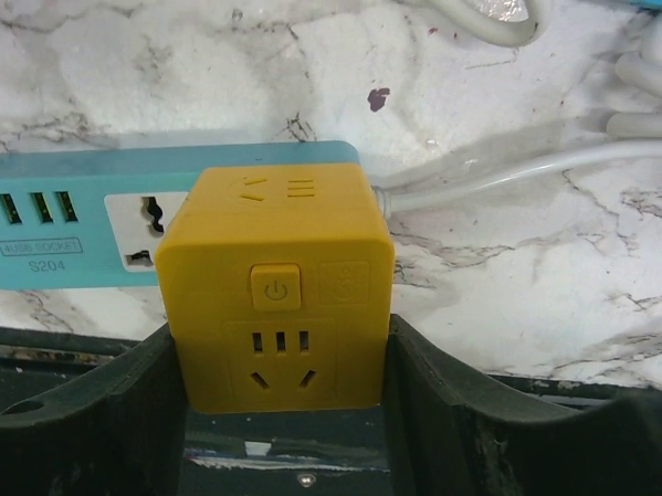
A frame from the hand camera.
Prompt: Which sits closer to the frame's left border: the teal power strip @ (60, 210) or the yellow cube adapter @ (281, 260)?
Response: the teal power strip

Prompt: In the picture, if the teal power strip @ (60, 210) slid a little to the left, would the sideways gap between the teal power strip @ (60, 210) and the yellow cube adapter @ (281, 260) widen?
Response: yes

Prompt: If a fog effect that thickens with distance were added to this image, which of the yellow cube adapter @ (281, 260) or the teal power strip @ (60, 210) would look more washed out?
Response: the teal power strip

